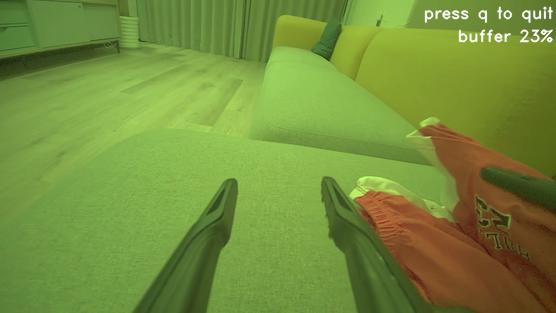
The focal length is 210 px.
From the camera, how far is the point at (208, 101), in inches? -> 60.9
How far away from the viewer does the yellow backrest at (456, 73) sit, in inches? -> 25.6
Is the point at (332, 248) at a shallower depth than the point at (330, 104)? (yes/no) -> Yes
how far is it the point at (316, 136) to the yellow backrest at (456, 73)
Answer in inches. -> 20.3
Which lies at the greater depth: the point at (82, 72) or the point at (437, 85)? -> point at (82, 72)
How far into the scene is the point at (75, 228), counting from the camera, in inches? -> 7.8
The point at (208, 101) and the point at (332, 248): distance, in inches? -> 61.1
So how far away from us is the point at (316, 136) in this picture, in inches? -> 22.4
